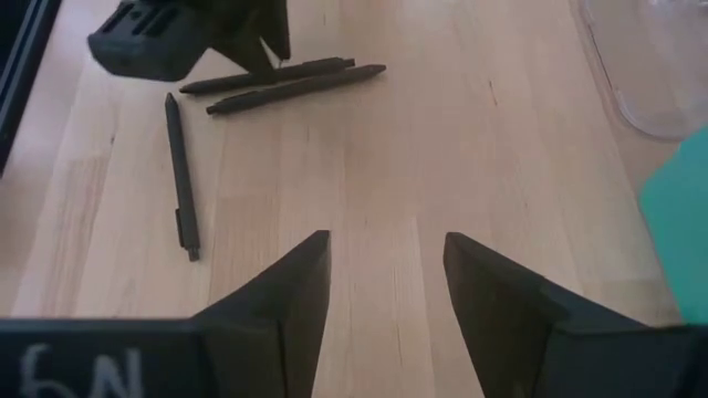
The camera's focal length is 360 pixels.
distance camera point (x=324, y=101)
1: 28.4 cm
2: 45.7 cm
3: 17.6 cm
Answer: 1
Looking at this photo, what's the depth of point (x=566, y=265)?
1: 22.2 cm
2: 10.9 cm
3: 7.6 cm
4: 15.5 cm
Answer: 1
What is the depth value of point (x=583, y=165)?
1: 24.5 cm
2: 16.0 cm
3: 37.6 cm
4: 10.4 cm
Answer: 1
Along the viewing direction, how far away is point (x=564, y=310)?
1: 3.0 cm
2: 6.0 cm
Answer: 2
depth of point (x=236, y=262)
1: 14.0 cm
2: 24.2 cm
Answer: 2
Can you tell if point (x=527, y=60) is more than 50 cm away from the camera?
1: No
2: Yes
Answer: 1
